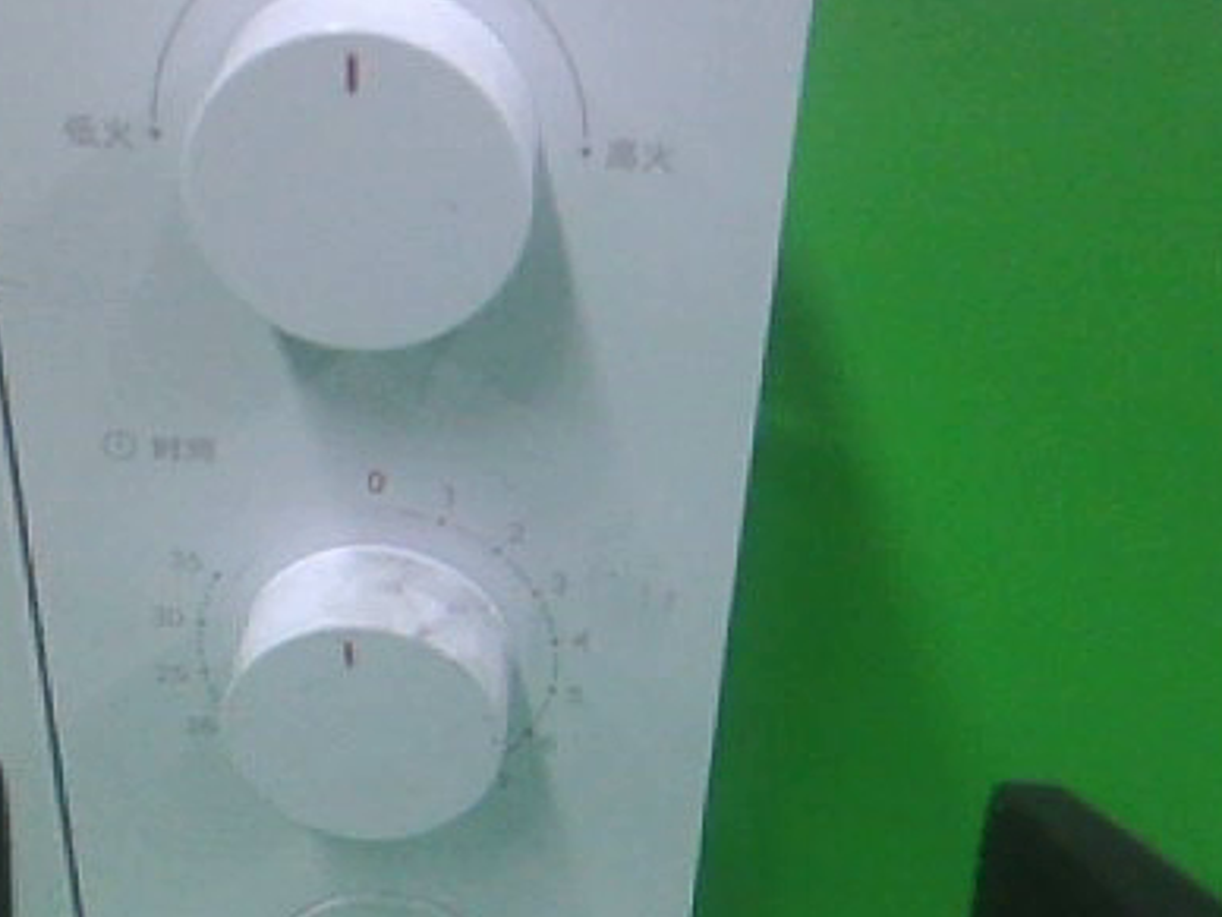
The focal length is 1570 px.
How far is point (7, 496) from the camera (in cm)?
20.1
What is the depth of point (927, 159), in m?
0.677
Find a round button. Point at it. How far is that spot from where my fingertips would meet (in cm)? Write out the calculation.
Where the fingertips would meet: at (510, 878), depth ≈ 12.0 cm
Round button: at (363, 130), depth ≈ 15.9 cm
Ahead = object depth − fingertip depth = 15.9 − 12.0 = 3.9 cm
Right of the fingertips ≈ -1.5 cm
Down from the fingertips ≈ -6.5 cm
Distance = √(ahead² + right² + down²) = √(3.9² + (-1.5)² + (-6.5)²) = 7.7 cm
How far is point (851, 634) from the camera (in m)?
0.391
